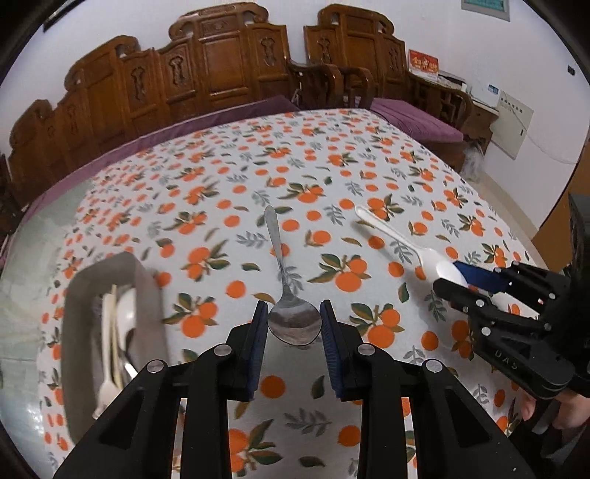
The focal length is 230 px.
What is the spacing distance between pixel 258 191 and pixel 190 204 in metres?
0.108

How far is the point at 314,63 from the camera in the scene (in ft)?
3.078

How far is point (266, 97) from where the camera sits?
998 mm

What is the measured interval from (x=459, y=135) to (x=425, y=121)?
20.1 centimetres

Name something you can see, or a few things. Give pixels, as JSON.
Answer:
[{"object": "metal utensil box", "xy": [79, 331]}, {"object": "metal spoon", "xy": [286, 291]}]

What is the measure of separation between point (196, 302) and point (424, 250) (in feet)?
0.762

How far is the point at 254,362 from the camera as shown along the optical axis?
78 millimetres

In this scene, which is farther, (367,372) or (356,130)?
(356,130)

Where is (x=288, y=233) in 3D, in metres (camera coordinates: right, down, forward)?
(-0.008, -0.021, 0.275)

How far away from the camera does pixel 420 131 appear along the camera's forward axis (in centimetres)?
75.8

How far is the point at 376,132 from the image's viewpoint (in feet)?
1.574

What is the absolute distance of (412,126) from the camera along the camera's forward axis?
0.756 meters

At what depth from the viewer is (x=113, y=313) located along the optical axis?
18.5 cm

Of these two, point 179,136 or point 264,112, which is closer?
point 179,136

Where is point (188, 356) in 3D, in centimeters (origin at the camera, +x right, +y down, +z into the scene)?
(-10.2, 10.2, 18.4)

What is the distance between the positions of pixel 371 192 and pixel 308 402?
292 millimetres

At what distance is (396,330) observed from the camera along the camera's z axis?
197mm

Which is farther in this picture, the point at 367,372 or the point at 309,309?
the point at 309,309
